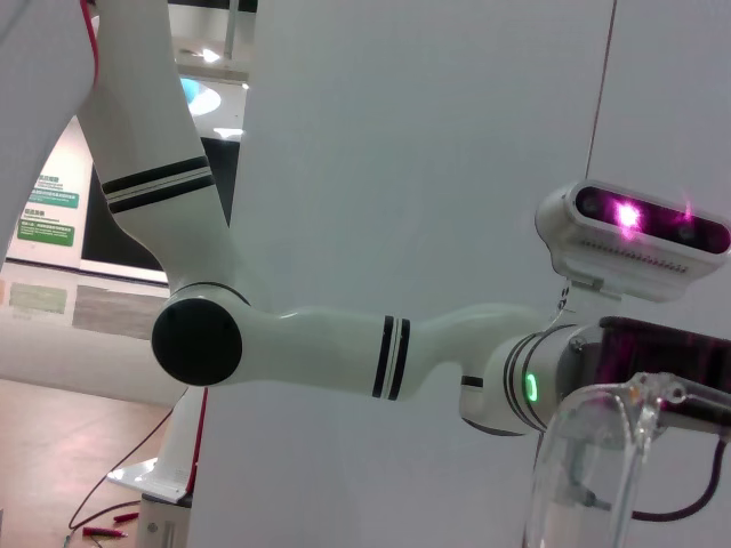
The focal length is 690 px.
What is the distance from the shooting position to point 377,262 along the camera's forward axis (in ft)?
2.305

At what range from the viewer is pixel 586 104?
666 millimetres

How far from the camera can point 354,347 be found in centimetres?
45.8

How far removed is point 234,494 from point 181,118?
0.458m

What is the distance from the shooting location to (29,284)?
12.284 ft

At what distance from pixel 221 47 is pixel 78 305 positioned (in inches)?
62.12

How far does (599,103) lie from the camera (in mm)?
666

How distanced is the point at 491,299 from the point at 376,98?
23.2cm

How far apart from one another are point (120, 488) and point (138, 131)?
1.965 metres

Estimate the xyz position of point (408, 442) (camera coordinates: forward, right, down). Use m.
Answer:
(0.708, 0.036, 0.170)

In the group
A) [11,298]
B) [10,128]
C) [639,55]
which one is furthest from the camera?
[11,298]

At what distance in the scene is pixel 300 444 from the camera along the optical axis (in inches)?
28.52

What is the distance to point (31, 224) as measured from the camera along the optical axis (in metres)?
3.775

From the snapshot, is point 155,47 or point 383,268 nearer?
point 155,47

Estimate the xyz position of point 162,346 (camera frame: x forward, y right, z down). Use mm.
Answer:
(432, -131, 44)

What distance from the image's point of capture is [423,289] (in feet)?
2.287

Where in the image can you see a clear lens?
(594, 478)
